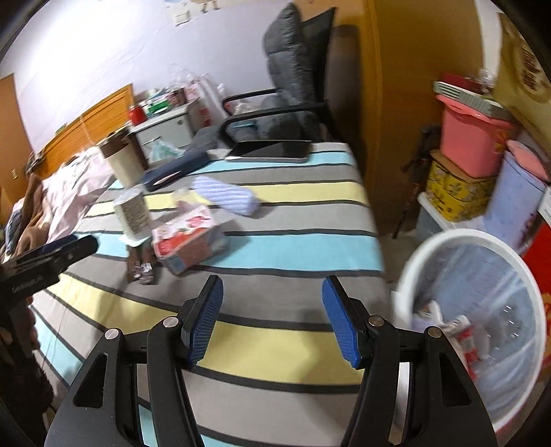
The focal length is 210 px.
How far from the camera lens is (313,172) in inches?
12.32

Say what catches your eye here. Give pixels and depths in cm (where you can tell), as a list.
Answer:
- cup (132, 215): 22.9 cm
- white bin (482, 309)

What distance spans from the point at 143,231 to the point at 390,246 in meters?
0.839

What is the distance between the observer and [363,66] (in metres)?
0.410

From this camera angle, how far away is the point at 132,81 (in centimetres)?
87.5

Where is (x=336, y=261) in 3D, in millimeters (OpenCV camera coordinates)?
(62, 32, 190)

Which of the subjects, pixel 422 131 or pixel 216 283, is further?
pixel 422 131

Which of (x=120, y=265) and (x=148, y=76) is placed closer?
(x=120, y=265)

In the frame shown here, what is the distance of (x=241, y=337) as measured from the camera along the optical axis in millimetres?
152

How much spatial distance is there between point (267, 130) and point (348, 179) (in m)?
0.306

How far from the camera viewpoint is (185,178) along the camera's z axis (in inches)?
14.69

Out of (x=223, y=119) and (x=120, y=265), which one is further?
(x=223, y=119)

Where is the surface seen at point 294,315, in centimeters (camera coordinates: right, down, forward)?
(2.0, 7.1, 16.0)

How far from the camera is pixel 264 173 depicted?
33.3 centimetres

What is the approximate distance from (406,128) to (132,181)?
0.754 m

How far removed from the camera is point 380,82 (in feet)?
1.322

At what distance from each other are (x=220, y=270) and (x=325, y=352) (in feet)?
0.415

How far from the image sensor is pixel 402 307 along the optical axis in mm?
139
